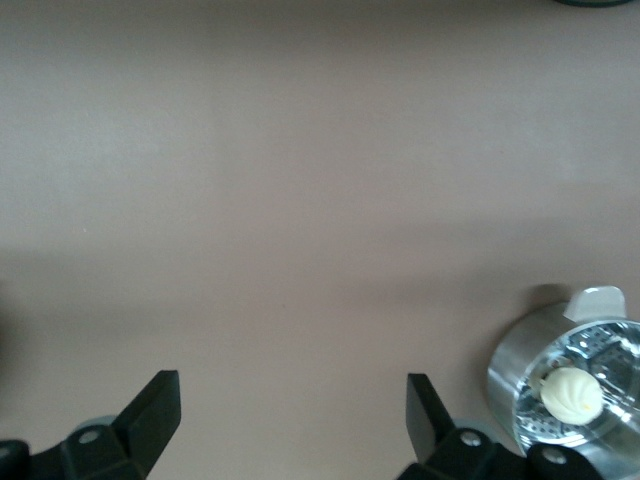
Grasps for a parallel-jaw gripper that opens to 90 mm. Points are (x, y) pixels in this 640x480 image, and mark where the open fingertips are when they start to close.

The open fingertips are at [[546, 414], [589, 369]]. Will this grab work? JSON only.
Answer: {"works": true}

